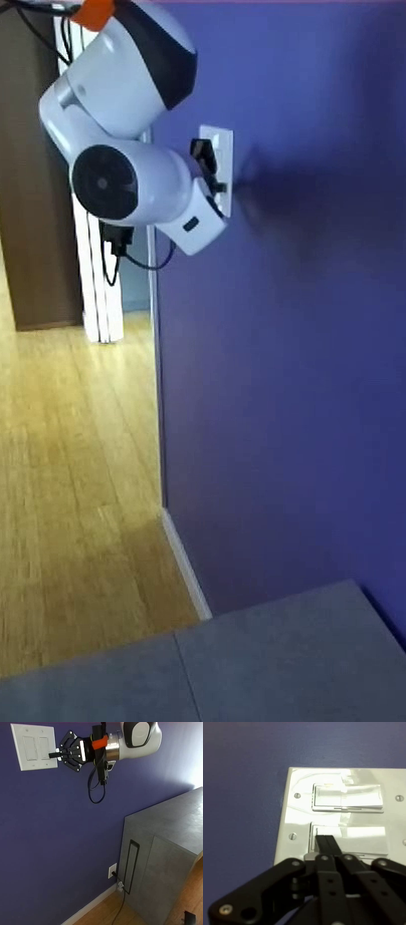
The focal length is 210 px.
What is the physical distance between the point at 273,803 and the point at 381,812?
10.3 centimetres

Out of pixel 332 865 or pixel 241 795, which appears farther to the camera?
pixel 241 795

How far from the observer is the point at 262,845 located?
18.5 cm

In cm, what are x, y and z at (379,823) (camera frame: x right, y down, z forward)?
(6.6, 0.0, 19.1)

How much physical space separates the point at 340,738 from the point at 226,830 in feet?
0.571

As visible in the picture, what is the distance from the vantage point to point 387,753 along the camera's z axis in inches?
9.47

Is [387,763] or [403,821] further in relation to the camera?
[387,763]

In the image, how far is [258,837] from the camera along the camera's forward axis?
0.621 feet

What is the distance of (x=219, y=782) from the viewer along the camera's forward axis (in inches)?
8.81

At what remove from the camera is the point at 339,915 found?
74 millimetres

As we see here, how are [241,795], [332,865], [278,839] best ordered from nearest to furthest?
[332,865], [278,839], [241,795]

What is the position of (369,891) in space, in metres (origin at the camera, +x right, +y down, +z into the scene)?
(0.028, 0.029, 0.092)

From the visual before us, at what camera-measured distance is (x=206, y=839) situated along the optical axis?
18.7cm

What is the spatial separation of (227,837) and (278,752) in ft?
0.402

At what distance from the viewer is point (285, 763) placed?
237 millimetres

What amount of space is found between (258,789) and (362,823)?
0.112 metres

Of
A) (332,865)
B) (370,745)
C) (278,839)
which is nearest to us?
(332,865)

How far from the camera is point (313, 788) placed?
0.700ft

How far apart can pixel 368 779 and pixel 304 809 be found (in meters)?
0.074

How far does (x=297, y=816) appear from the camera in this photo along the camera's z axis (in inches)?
7.77

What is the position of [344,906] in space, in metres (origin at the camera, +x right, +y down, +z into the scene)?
(0.015, 0.031, 0.080)

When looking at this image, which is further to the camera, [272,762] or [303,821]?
[272,762]

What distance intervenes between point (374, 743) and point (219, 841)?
0.674ft
